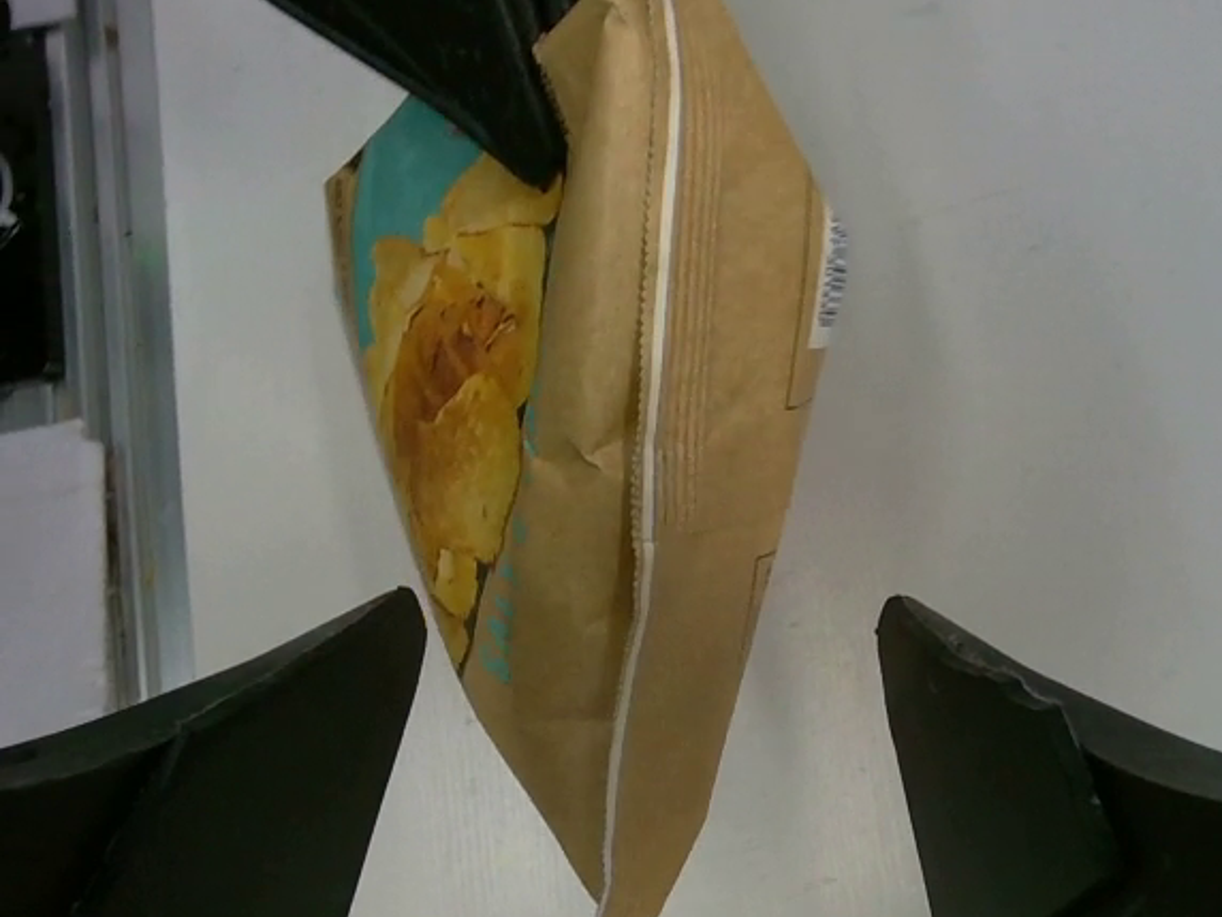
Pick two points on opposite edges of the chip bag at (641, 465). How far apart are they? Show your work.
Actual size: about 10.2 cm
Opposite edges: (412, 539), (807, 413)
Size in pixels = sqrt((807 - 412)^2 + (539 - 413)^2) = 415 px
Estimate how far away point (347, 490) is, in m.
0.41
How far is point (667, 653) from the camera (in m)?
0.18
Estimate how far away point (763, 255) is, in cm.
16.6
